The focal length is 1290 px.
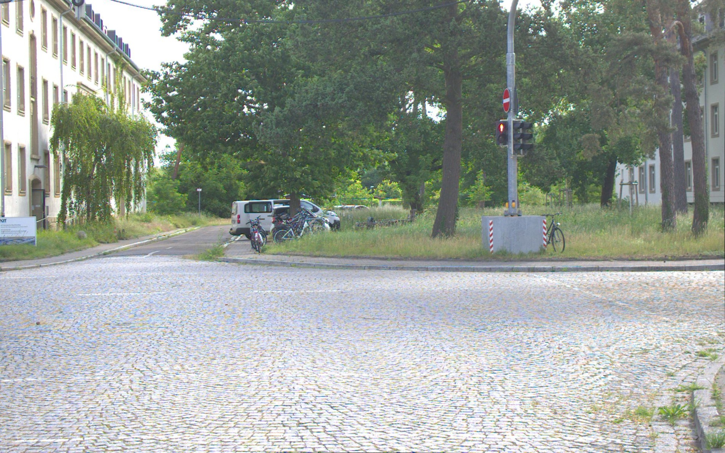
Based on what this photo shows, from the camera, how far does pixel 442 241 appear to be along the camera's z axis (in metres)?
38.4

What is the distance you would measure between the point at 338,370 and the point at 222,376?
1.10 metres

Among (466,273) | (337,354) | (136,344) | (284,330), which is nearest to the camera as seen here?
(337,354)

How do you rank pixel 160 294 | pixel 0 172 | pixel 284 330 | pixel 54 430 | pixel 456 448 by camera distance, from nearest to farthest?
pixel 456 448
pixel 54 430
pixel 284 330
pixel 160 294
pixel 0 172

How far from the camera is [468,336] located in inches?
578

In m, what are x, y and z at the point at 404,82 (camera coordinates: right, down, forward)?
(1.23, -3.80, 35.40)

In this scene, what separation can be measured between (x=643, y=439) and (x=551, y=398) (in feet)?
5.19

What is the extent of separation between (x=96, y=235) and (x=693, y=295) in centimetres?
3424

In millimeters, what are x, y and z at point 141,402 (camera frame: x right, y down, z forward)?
(-1703, 1397, 10078)

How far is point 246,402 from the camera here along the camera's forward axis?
9859 mm

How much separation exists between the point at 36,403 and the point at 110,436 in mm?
1814

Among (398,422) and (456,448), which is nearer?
(456,448)

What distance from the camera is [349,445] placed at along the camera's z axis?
8181mm

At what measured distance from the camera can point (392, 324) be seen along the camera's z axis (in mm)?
15969

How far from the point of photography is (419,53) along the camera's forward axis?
3814 centimetres

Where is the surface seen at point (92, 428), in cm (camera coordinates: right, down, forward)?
(-184, 141, 888)

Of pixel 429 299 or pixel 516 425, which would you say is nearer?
pixel 516 425

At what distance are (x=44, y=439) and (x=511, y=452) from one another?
3081 millimetres

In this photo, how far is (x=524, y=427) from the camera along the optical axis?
8916 mm

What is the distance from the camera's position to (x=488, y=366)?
12.0 m

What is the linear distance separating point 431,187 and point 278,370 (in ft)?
201

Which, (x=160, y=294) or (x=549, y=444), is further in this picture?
(x=160, y=294)

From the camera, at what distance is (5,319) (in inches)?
701
